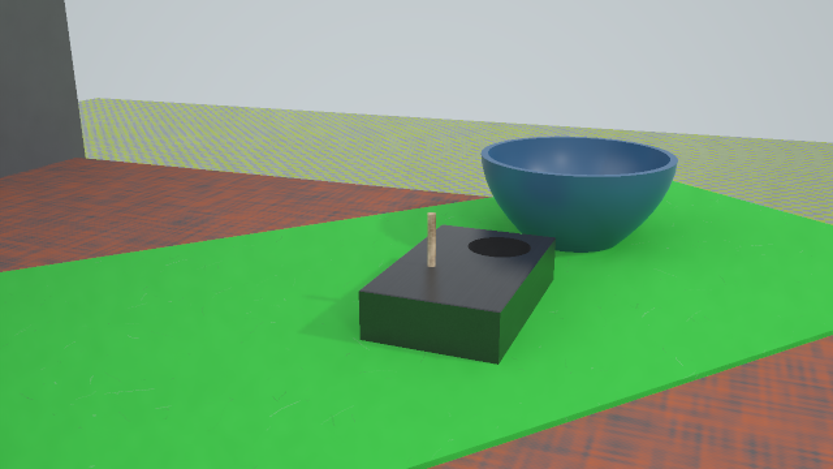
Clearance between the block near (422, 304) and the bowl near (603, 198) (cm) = 2.8
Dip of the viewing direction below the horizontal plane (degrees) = 18
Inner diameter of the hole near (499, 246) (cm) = 3.7
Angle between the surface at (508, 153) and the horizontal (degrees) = 80
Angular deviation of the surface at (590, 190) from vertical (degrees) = 11
